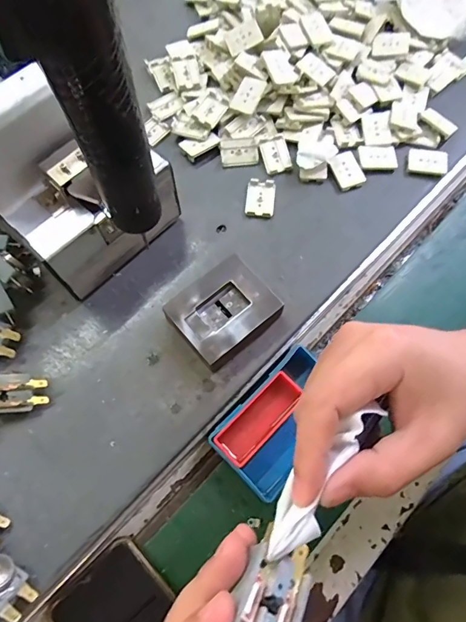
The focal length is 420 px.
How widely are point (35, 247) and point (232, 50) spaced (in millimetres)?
307

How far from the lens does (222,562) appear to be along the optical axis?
176mm

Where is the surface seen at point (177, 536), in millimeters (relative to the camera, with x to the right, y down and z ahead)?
(-45, 181, 340)

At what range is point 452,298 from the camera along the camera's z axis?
16.92 inches

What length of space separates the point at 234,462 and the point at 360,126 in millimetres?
353

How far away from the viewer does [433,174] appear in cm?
42.1

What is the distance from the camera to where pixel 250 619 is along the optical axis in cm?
16.5

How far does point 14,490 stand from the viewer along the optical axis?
1.054ft

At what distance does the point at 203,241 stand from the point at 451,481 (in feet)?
1.14

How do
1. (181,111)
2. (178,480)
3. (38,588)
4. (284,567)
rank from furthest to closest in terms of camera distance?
(181,111)
(178,480)
(38,588)
(284,567)

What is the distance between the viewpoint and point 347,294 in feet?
1.36

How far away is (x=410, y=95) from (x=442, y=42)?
0.08m

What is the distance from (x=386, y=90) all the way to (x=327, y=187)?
0.432ft

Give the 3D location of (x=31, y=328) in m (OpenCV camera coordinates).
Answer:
(-0.179, 0.016, 0.374)

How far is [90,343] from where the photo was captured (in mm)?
367

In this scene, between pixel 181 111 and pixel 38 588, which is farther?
pixel 181 111

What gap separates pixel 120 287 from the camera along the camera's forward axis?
15.18 inches

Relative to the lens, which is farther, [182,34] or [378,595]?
[182,34]

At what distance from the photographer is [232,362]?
360 mm

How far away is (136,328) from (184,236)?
0.10 metres

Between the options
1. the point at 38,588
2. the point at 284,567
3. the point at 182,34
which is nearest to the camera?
the point at 284,567

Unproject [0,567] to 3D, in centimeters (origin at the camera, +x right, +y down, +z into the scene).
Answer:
(-15.8, 17.4, 28.6)

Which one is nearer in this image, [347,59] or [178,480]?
[178,480]
